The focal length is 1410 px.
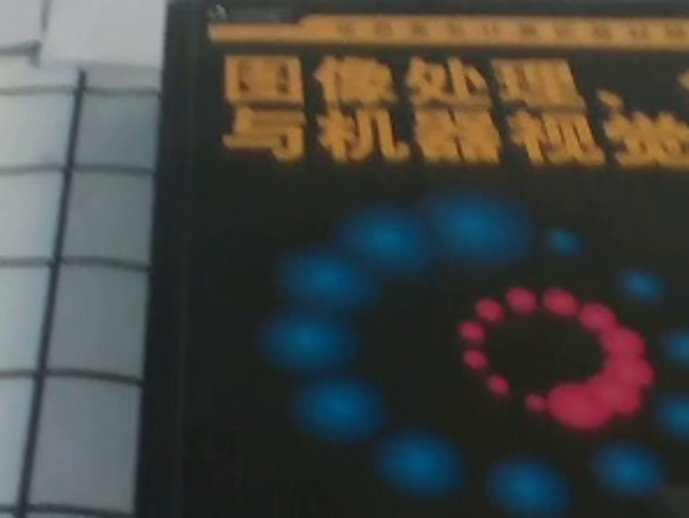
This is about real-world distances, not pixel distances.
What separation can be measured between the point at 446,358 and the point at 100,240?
0.377 ft

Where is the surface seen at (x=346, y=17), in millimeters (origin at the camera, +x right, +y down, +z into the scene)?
(0, -65, 382)

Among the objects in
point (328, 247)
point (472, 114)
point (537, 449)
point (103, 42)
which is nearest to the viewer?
point (537, 449)

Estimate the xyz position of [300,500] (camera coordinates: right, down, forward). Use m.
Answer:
(-0.008, 0.043, 0.250)

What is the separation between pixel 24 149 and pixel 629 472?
7.89 inches

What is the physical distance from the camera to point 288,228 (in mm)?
310

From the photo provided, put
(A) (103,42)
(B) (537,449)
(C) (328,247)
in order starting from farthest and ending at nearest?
(A) (103,42) > (C) (328,247) > (B) (537,449)

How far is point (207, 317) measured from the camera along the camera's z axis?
287mm

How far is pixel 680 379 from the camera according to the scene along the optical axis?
28.0 cm

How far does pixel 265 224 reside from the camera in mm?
312

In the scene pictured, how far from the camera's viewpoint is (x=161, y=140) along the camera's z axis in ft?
1.101

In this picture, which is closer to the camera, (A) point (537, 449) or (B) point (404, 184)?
(A) point (537, 449)

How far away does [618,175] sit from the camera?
33.2 cm

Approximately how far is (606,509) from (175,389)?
8.3 cm

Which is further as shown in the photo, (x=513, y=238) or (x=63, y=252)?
(x=63, y=252)

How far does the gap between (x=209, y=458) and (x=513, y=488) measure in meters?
0.055

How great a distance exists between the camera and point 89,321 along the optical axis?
0.334m

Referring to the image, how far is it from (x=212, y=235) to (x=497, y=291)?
6.2cm

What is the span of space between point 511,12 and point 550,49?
0.021 metres

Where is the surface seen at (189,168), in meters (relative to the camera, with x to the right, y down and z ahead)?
(-0.036, -0.021, 0.327)

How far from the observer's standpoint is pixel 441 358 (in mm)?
281

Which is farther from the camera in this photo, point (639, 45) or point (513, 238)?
point (639, 45)

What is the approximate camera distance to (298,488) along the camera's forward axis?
0.826 feet
